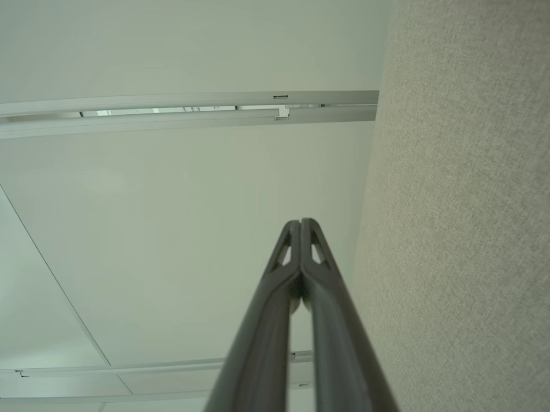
From the camera's viewpoint, the closer of pixel (390, 270) and pixel (469, 242) is pixel (469, 242).
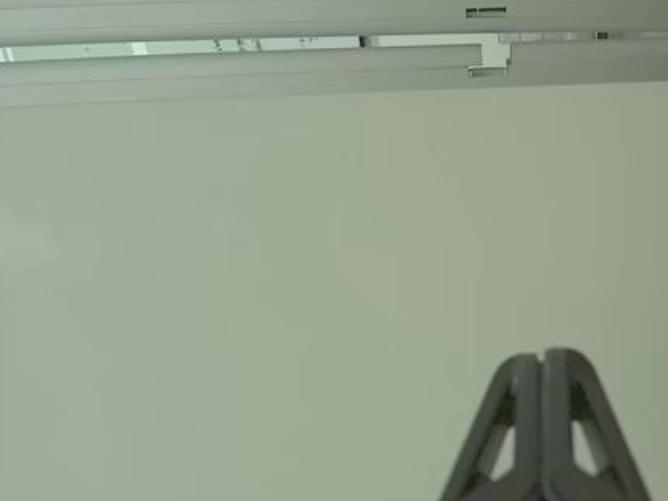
From the camera's viewpoint, the closer of pixel (47, 471) and pixel (362, 114) is pixel (362, 114).
